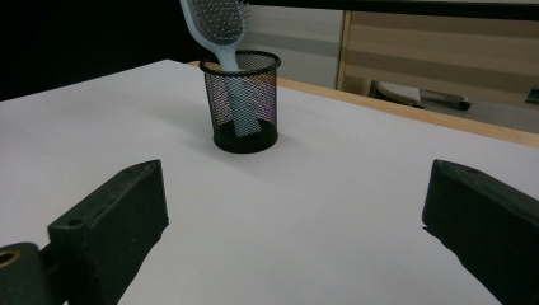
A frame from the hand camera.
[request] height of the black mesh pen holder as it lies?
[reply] 9.7 cm
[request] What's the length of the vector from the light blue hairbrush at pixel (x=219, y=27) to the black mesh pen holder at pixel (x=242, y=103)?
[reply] 9.5 cm
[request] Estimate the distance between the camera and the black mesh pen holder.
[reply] 29.4 cm
